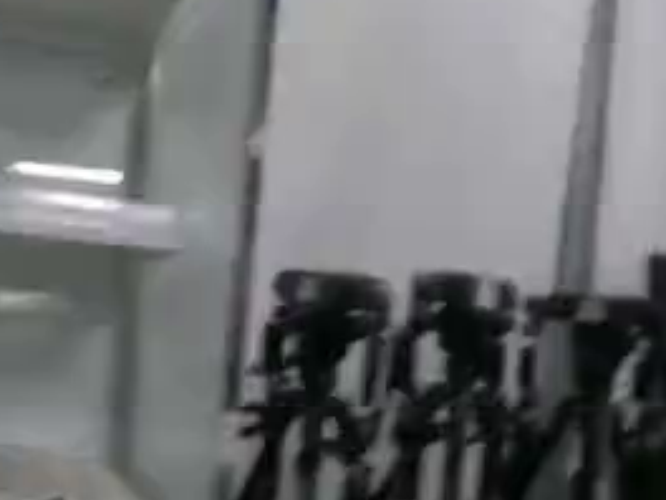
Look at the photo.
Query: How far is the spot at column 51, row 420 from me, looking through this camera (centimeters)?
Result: It's roughly 123.4cm from the lens.
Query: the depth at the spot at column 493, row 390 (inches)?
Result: It's 53.1in away.
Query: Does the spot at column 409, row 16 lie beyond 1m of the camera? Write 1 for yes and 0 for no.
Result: 1
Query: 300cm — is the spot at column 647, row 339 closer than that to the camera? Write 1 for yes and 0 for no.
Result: 1
